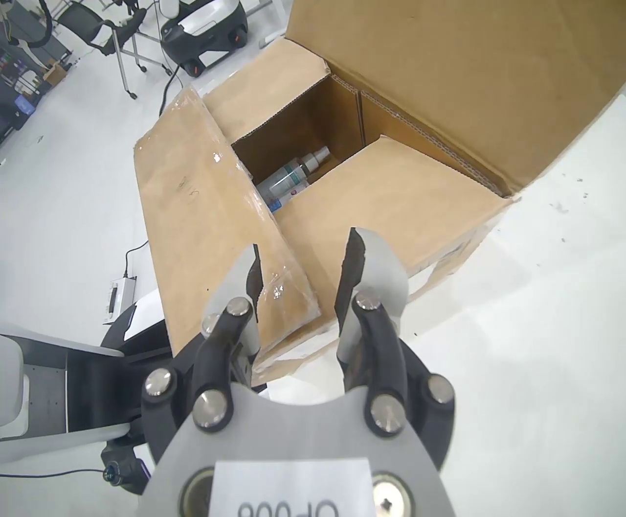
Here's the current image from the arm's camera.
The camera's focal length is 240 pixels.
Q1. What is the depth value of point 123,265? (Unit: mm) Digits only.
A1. 1474

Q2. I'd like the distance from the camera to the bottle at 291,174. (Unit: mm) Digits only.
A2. 309

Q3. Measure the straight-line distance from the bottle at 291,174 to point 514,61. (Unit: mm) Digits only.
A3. 237

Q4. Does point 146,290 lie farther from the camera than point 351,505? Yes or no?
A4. Yes

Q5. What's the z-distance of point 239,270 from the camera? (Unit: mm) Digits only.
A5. 106

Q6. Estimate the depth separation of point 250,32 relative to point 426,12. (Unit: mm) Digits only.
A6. 1678

